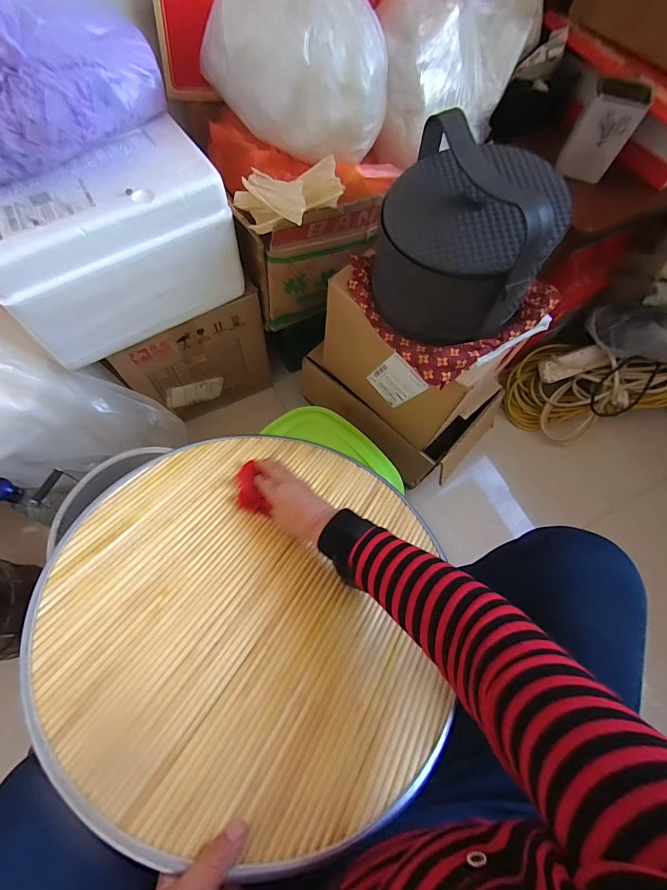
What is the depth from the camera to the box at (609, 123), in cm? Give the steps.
Edges: (630, 81), (576, 180)
True size parallel to the image plane: about 19.1 cm
Apparent size = sqrt((630 - 576)^2 + (180 - 81)^2) = 113 px
Focal length: about 380 px
Depth = focal length * true size / apparent size = 380 * 19.1 / 113 = 64.2 cm
